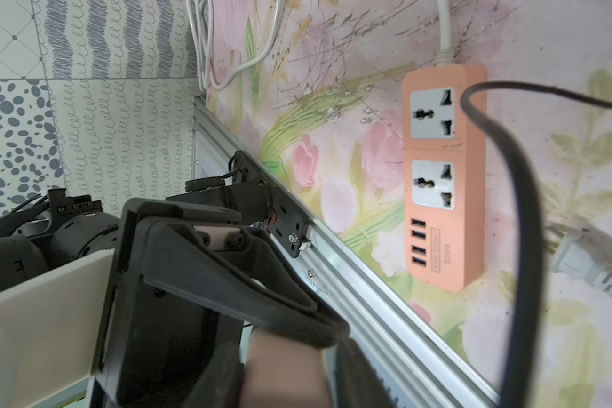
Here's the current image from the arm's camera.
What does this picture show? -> It shows black robot hardware by a metal rail, next to a floral-patterned surface with a power strip and some cables on it.
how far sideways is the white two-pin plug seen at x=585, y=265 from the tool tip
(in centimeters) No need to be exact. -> Something like 18 cm right.
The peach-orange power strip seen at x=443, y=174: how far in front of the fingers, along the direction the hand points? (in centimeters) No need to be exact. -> That'd be 15 cm.
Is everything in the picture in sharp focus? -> No, the things closest to the camera at the bottom look blurry, while the surface behind them is clearer.
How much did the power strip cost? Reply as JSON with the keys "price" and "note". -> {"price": null, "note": "The photo doesn't show what the power strip cost, so I can't tell."}
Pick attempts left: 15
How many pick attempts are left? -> There are 15 pick attempts left.
